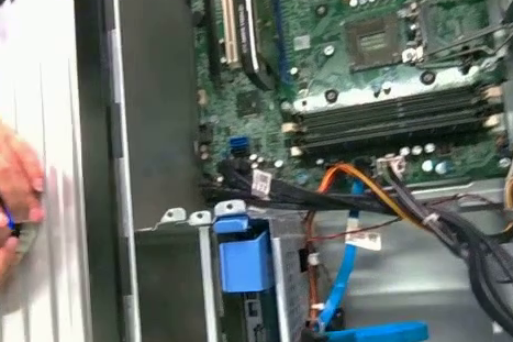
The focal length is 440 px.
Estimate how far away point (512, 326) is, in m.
0.213
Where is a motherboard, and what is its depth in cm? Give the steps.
Pixel: (349, 45)
Opposite edges: (197, 59), (502, 59)
Apparent span = 502 - 197 = 305 px
Actual span: about 25.0 cm
Distance from the camera = focal length * actual span / apparent span = 440 * 25.0 / 305 = 36.1 cm
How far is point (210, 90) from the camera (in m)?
0.395
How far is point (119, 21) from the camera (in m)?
0.254
